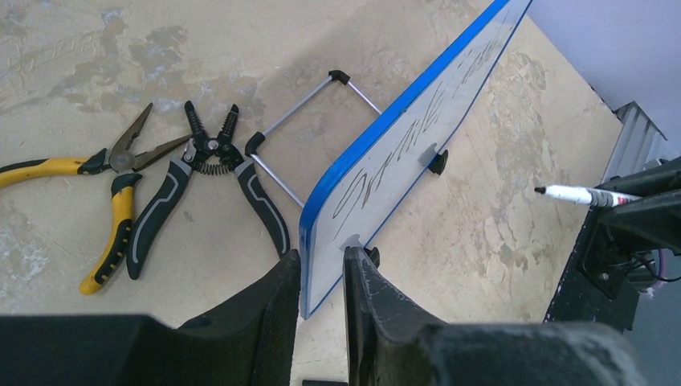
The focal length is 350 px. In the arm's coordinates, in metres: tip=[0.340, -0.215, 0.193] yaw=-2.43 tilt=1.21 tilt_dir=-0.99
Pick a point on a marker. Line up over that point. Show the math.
Marker: at (597, 197)
Spot straight below the gripper: (267, 288)
Offset right in the picture ≈ 0.163 m
Offset up in the picture ≈ 0.042 m
Picture right, in the arm's axes = (cos(yaw), sin(yaw)) = (cos(-2.43), sin(-2.43)) = (-0.757, -0.653)
Picture up, in the arm's axes = (-sin(yaw), cos(yaw)) = (0.653, -0.757)
Move = offset right · picture right + offset up · picture up = 0.163 · (-0.757, -0.653) + 0.042 · (0.653, -0.757) = (-0.096, -0.138) m
Target = tip + move = (0.340, -0.215) + (-0.096, -0.138) = (0.244, -0.353) m
Distance to move = √((-0.096)² + (-0.138)²) = 0.168 m
Lined up before moving (within 0.02 m)? 0.168 ≥ 0.02, so no
